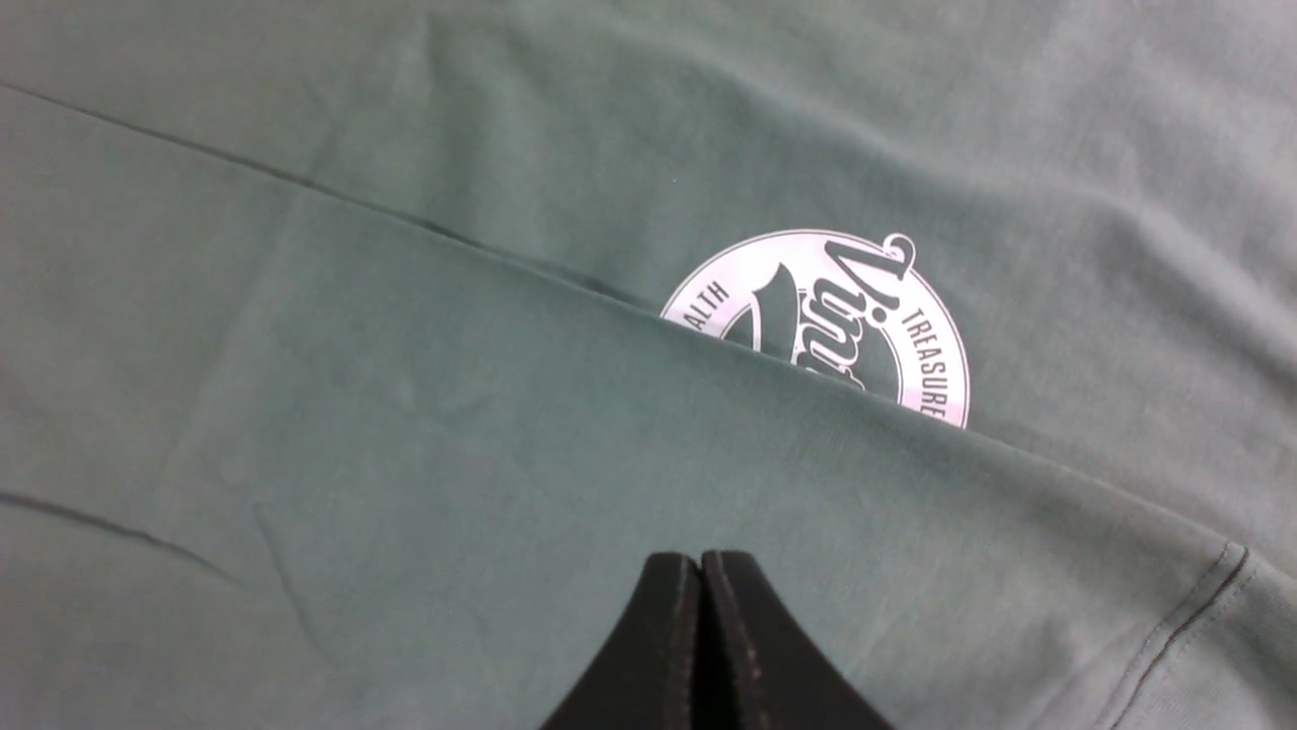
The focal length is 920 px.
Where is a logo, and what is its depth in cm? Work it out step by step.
Pixel: (813, 295)
Opposite edges: (812, 370), (860, 238)
Size in the image = sqrt((860 - 812)**2 + (370 - 238)**2) = 140 px
Actual size ~ 3.8 cm
Depth = focal length * actual size / size in the image = 920 * 3.8 / 140 = 25.0 cm
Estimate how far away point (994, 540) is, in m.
0.228
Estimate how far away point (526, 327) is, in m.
0.245
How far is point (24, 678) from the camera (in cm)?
23.7
